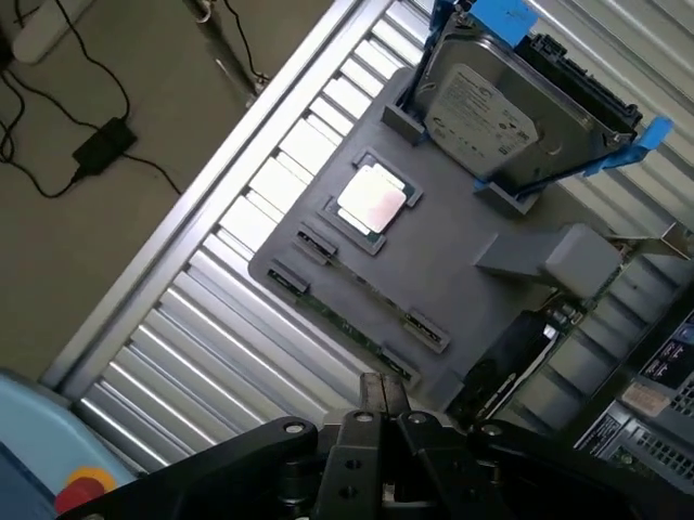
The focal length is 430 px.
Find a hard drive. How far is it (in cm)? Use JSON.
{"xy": [504, 103], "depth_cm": 21.8}
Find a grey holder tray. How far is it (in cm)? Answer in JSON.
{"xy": [455, 271], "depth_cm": 33.8}
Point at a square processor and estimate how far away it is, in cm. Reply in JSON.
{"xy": [374, 200], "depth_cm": 32.4}
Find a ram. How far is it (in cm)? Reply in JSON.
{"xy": [356, 312], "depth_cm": 34.1}
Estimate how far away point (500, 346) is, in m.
0.303
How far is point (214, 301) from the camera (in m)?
0.353
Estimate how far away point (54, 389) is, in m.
0.356
